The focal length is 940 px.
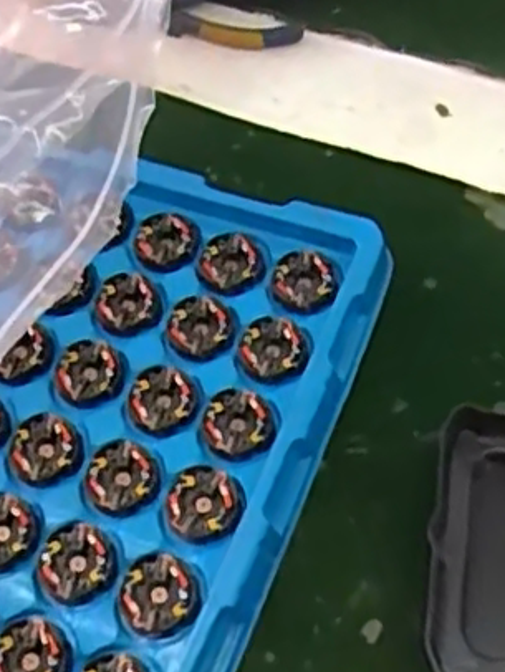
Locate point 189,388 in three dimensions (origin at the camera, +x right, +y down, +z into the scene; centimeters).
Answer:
(-2.8, 2.3, 43.0)

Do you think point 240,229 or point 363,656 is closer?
point 363,656

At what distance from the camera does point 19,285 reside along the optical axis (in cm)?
46.2

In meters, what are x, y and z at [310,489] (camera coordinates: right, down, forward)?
(0.026, 0.066, 0.411)

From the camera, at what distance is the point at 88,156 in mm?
487

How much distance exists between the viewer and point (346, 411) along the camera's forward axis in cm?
42.5

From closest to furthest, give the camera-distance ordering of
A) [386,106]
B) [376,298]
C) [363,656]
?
[363,656]
[376,298]
[386,106]

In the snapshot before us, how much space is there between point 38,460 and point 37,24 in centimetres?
20.8

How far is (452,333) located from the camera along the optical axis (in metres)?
0.44

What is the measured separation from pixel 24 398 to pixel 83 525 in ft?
0.24

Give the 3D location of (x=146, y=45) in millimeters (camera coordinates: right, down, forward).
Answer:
(-50, -139, 447)

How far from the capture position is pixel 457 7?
56.5cm

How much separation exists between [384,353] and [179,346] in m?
0.10

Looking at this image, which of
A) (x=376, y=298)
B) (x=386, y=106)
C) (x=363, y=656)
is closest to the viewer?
(x=363, y=656)

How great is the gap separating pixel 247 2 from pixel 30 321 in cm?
25.2

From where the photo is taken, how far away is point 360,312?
44.1 centimetres

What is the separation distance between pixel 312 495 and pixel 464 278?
13.3 cm

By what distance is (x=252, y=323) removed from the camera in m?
0.44

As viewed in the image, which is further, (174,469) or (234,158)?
(234,158)

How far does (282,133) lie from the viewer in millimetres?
527

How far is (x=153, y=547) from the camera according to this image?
1.306 feet

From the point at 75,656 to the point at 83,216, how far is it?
207 mm

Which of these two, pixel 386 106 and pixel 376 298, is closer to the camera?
pixel 376 298
